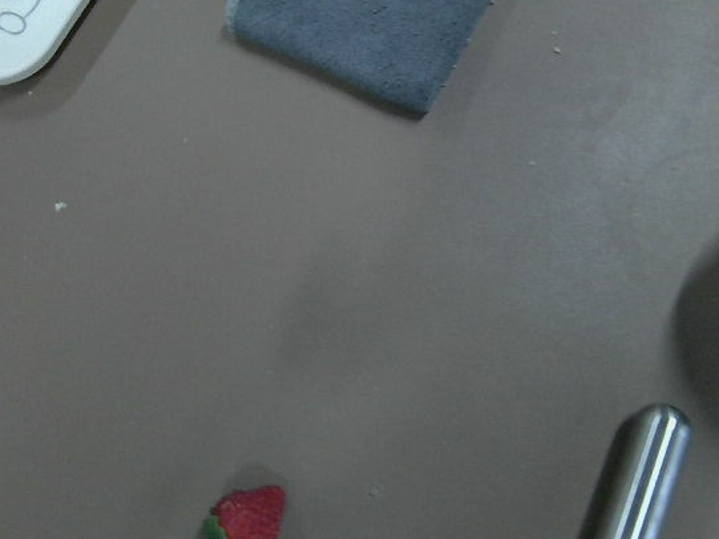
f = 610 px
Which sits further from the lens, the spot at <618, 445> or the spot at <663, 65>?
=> the spot at <663, 65>
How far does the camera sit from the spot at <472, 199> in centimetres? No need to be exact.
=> 31 centimetres
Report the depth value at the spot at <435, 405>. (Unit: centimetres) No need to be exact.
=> 29 centimetres
